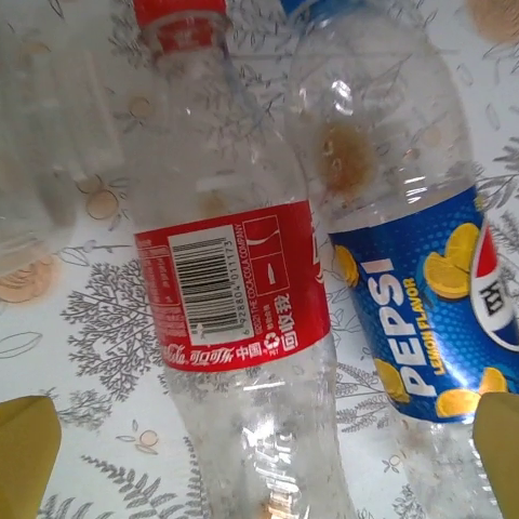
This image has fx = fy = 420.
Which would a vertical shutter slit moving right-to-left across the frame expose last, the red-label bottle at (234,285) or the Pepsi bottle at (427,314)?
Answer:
the red-label bottle
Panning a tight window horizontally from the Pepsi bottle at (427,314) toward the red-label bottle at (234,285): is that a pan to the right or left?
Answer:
left
